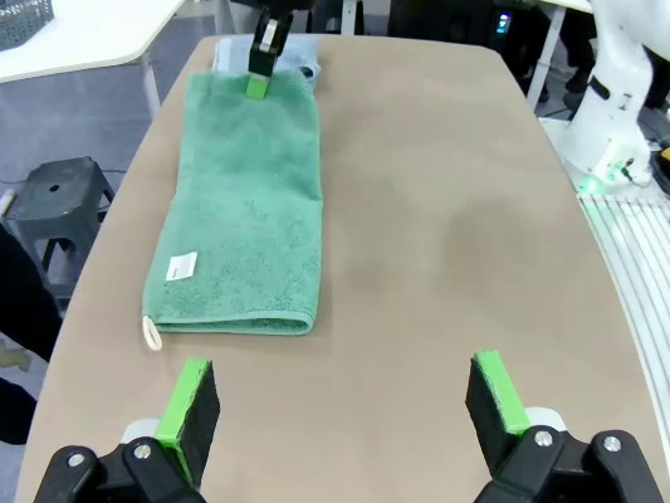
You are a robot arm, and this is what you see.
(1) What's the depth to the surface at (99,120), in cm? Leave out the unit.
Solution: 217.4
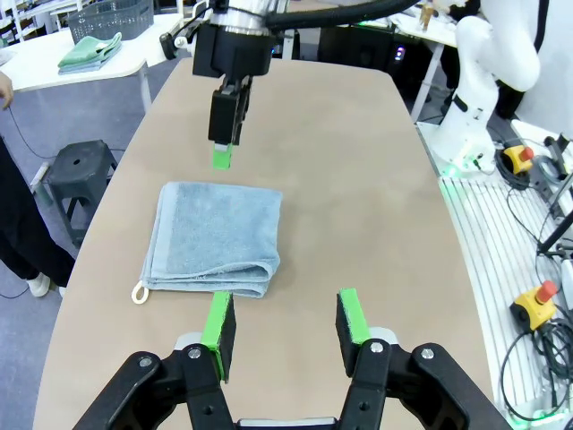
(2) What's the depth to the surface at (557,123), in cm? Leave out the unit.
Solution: 206.4
